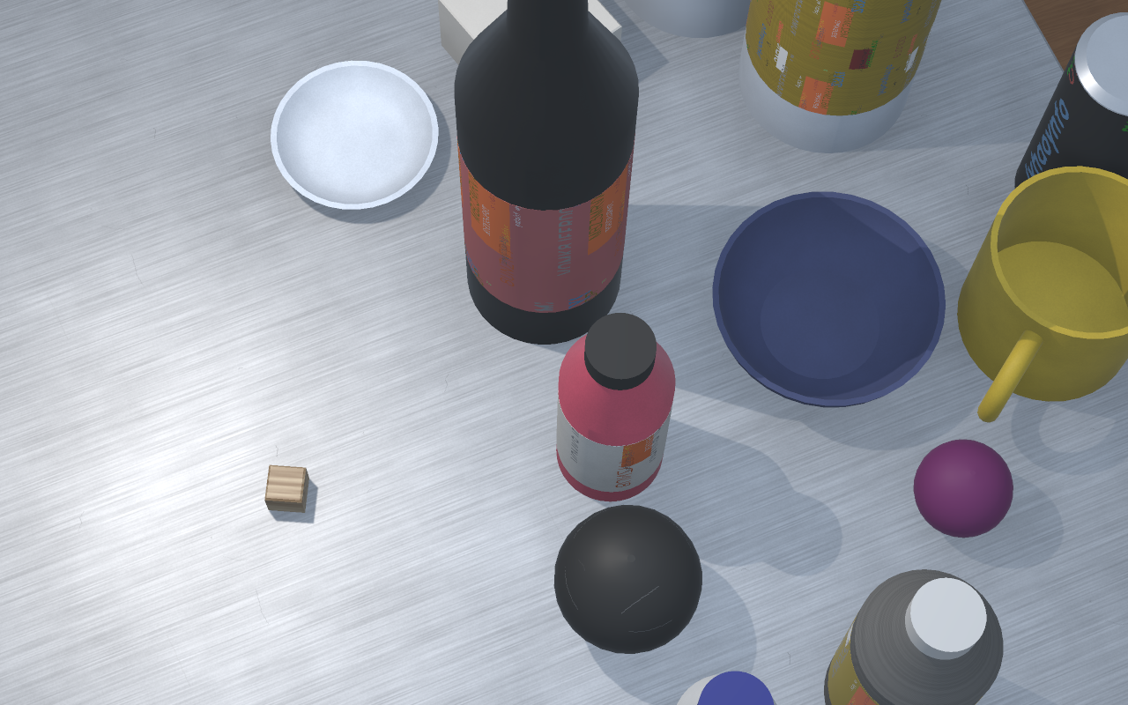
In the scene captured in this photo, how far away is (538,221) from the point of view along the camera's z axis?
0.884 meters

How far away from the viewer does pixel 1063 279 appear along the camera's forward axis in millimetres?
1026

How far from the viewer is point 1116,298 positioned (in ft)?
3.355

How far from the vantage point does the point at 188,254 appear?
1.029m

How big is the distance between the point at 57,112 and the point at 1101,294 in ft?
1.739

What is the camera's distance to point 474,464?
990 mm

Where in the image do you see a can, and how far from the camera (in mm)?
(1087, 107), 930 mm

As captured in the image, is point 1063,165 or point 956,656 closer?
point 956,656

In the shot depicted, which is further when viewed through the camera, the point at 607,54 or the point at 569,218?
the point at 569,218

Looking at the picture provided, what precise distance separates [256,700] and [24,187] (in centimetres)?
28.9

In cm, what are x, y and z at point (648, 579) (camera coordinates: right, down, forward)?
(3.6, 9.8, 90.3)

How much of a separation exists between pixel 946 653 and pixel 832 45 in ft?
0.971

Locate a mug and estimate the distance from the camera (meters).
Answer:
(1058, 282), 1.025 meters

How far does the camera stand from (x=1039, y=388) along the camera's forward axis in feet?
3.256

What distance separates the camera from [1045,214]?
3.296ft

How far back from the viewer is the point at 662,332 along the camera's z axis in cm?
101.7

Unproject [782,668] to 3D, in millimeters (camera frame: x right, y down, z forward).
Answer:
(100, 145, 956)

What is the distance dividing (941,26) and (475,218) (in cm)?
30.8
